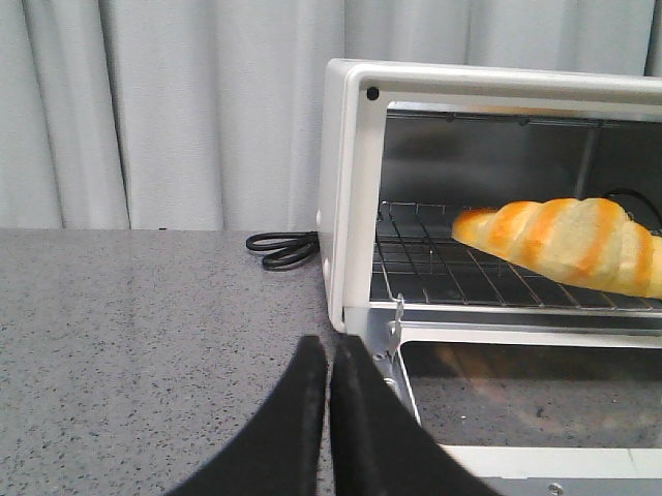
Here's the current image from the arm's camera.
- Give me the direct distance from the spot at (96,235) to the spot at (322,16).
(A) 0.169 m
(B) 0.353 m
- B
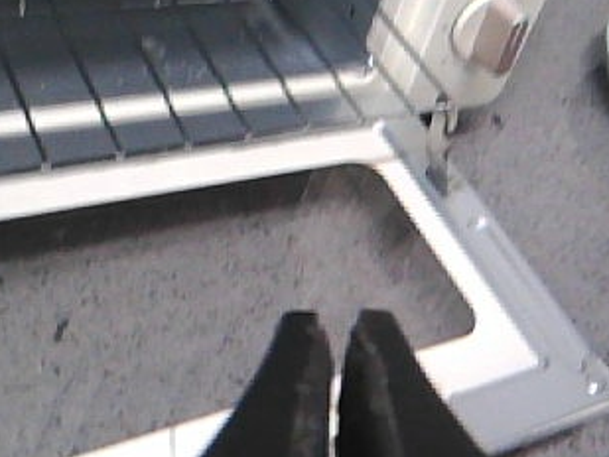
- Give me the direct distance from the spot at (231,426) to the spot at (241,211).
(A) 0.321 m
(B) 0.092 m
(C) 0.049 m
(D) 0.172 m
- A
